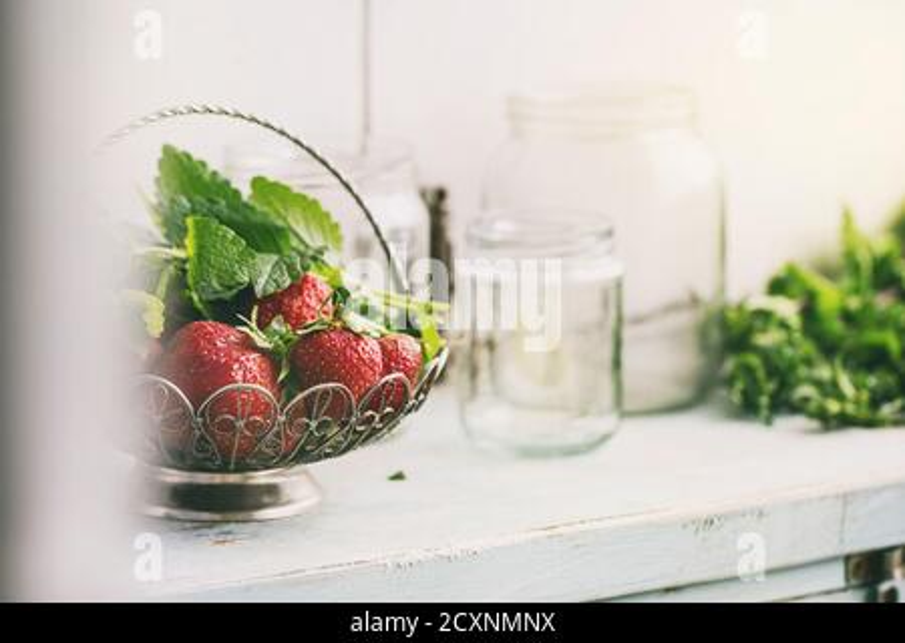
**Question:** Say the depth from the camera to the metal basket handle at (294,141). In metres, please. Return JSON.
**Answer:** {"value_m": 0.941}

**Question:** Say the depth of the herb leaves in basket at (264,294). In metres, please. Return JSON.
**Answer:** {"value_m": 0.922}

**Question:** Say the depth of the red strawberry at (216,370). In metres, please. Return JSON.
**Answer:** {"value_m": 0.899}

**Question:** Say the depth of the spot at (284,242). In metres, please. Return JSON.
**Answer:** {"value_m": 0.948}

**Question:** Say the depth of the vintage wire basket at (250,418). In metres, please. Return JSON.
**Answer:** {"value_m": 0.903}

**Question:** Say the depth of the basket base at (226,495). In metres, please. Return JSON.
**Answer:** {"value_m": 0.950}

